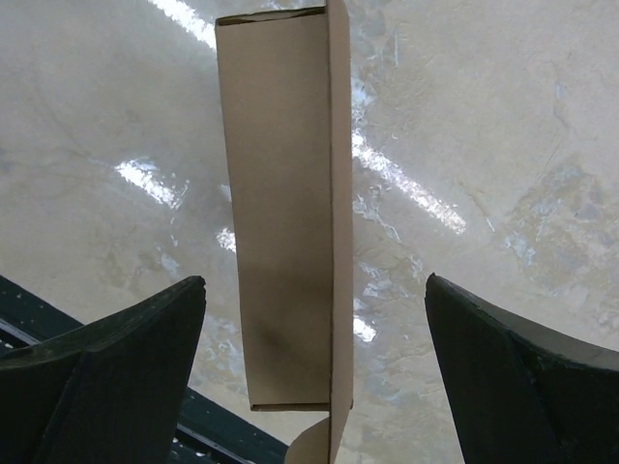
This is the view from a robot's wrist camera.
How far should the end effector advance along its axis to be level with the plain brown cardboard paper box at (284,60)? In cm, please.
It's 7.0cm.
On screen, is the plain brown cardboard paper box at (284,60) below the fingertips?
No.
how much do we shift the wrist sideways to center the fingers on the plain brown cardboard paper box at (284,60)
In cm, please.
1.2cm left, roughly.
